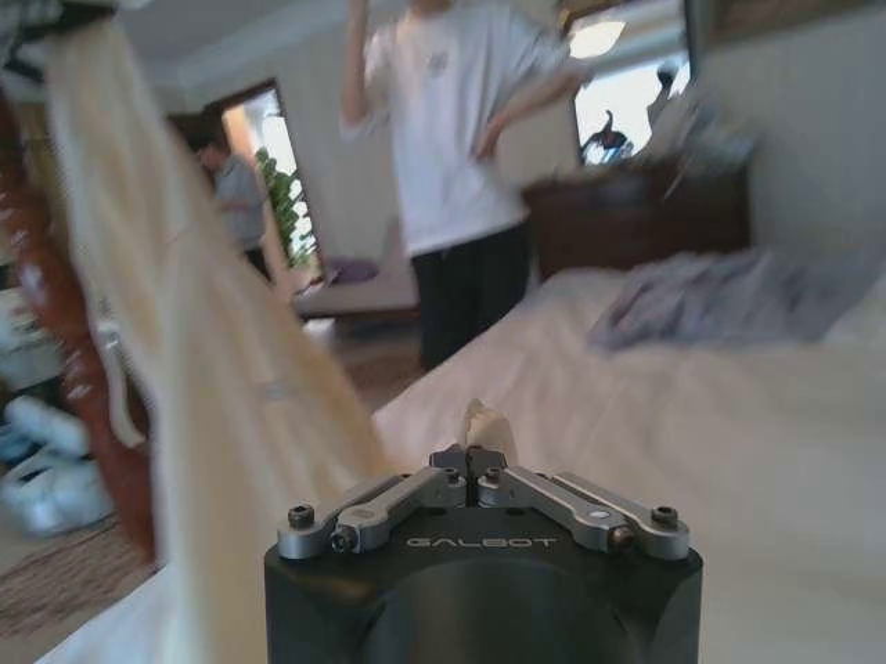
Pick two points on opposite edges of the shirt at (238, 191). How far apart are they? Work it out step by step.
True size ≈ 58.3 cm
Opposite edges: (226, 160), (259, 241)
Size in pixels = √((259 − 226)² + (241 − 160)²) = 87 px
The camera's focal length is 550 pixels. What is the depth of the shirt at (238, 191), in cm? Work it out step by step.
Depth = focal length × true size / size in pixels = 550 × 58.3 / 87 = 368.6 cm
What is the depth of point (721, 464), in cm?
63.9
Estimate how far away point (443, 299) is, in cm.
154.2
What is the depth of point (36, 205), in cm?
71.4
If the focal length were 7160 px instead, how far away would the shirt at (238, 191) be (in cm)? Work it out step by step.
Depth = focal length × true size / size in pixels = 7160 × 58.3 / 87 = 4798.0 cm
